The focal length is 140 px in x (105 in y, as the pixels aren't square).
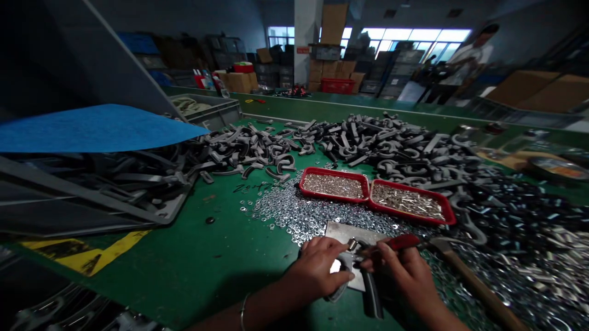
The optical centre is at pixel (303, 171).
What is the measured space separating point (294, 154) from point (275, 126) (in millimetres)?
383

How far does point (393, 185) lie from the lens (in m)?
0.436

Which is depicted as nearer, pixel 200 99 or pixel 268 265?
pixel 268 265

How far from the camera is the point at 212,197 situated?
44.1 centimetres

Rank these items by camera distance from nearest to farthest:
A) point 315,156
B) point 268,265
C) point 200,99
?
point 268,265 → point 315,156 → point 200,99

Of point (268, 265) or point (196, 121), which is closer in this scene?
point (268, 265)

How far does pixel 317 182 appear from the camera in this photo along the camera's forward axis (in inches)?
18.15

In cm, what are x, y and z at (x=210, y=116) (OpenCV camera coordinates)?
(-48.8, -38.4, 75.2)

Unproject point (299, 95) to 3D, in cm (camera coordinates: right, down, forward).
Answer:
(-4.3, -102.4, 146.1)

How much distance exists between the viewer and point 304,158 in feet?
2.086

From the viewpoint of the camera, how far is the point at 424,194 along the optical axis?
42.3cm

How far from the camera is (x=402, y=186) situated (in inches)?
17.06

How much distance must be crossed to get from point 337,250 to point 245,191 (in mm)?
336

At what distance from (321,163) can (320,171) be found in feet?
0.467

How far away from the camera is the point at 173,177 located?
0.341 m

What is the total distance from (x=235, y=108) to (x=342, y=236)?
1.049 metres

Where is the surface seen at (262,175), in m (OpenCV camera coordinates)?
(-0.150, 0.024, 0.522)

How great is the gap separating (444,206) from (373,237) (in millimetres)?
231

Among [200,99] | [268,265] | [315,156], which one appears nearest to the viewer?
[268,265]

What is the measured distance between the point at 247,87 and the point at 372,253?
199.4cm

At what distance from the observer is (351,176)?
0.468 m

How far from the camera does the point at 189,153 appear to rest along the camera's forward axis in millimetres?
469
